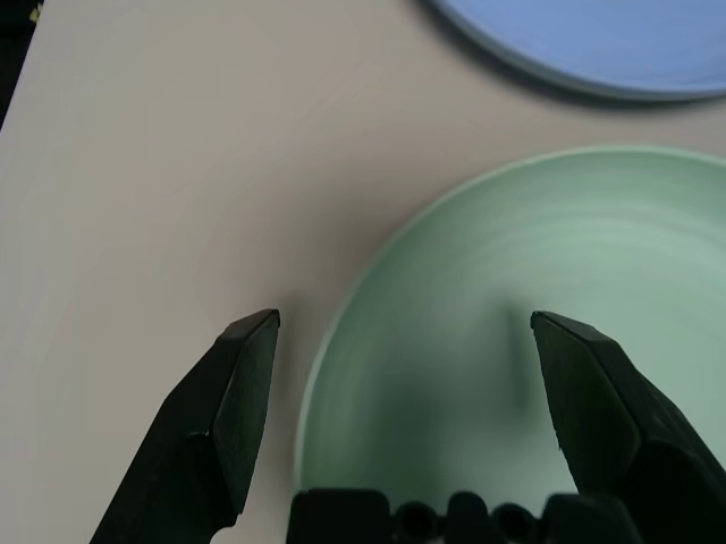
> what depth is the mint green plate located at x=477, y=306 at
Give it in millimetres. Answer in JSON.
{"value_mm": 155}
> From the viewpoint of this shot, is the spot at x=517, y=57 under 400 mm away? Answer in JSON.
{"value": true}
> So how far away from us is the spot at x=538, y=213 in this picture, in millimetres? Answer in JSON.
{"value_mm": 160}
> At what distance from the camera does the spot at x=219, y=151 appear, in millimetres? Answer in JSON.
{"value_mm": 174}
> need distance the spot at x=425, y=401 to the mint green plate located at x=477, y=306
Give it in millimetres. Answer in JSON.
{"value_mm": 37}
> Depth to the spot at x=425, y=401, please. Give it in millimetres. Answer in JSON.
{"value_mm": 148}
> For this image, determine the depth of the spot at x=172, y=154. Give it in millimetres. Answer in JSON.
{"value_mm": 175}
> Estimate the distance that separates the spot at x=538, y=213 and the spot at x=219, y=151. Give it in millimetres. Answer in JSON.
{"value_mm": 122}
